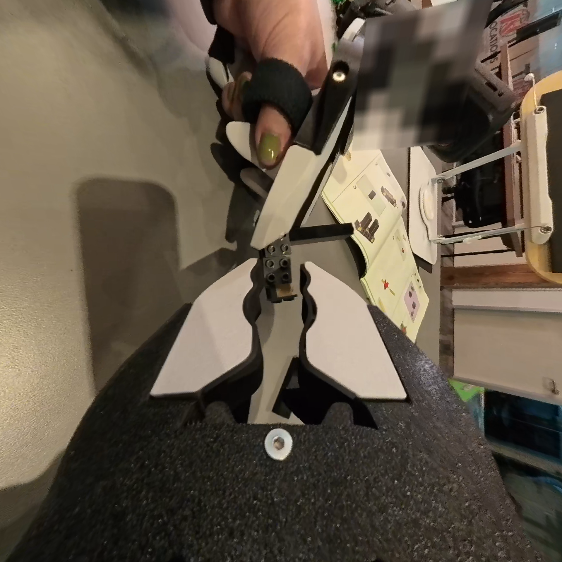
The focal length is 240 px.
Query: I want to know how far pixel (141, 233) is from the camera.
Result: about 6 inches
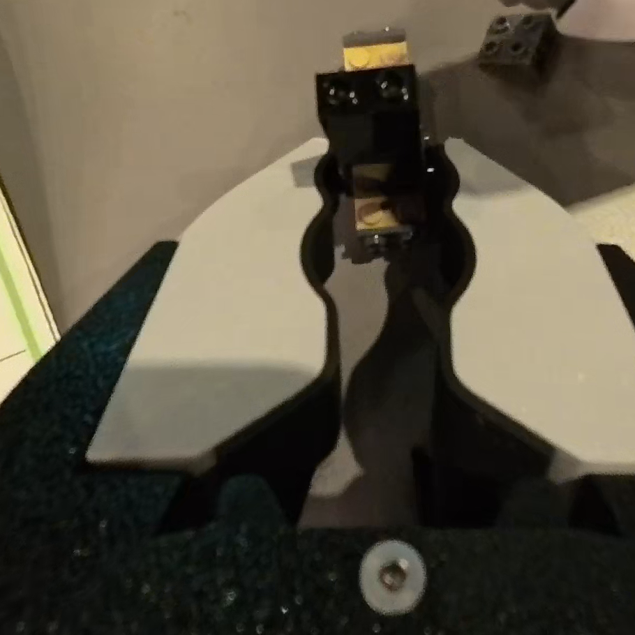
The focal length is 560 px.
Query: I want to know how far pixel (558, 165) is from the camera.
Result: about 5 inches
